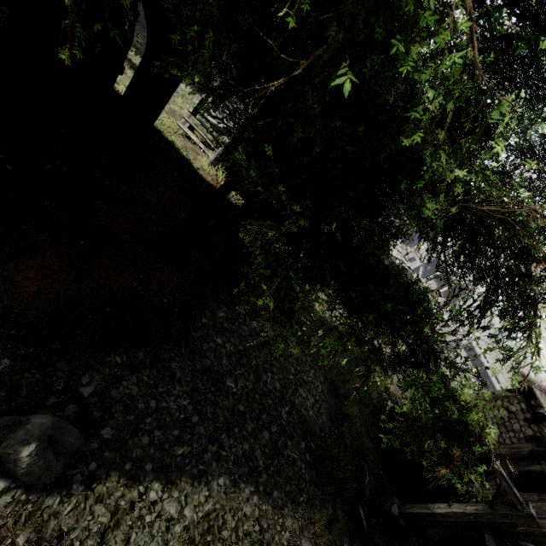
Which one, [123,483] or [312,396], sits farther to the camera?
[312,396]

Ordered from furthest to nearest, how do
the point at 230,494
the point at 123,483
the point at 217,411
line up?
the point at 217,411
the point at 230,494
the point at 123,483

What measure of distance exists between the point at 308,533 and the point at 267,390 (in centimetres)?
353

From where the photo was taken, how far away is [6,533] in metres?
3.70

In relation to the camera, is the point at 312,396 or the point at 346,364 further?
the point at 346,364

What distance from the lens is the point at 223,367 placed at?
781cm

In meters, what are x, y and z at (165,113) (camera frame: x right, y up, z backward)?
(-5.24, 7.83, -13.37)

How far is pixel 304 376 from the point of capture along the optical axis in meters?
10.4

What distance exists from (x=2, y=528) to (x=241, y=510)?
13.7 feet

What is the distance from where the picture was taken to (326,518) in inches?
294

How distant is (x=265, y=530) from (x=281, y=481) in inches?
42.0

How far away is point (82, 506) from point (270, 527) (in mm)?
4165

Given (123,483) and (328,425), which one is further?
(328,425)

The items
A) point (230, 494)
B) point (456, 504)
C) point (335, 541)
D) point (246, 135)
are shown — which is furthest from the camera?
point (456, 504)

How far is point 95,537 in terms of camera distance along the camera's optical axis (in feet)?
14.0

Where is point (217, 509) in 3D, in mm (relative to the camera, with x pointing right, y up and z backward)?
(-1165, -4936, -5691)

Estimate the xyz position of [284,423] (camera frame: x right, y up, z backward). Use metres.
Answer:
(0.35, -4.62, -8.37)

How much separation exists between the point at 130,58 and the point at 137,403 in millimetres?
17136

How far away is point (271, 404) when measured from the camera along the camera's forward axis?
27.6 feet

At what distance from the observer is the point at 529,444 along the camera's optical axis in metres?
9.27

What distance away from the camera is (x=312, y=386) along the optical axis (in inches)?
412

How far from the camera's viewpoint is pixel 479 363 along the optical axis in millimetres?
39031

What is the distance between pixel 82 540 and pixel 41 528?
2.03 ft
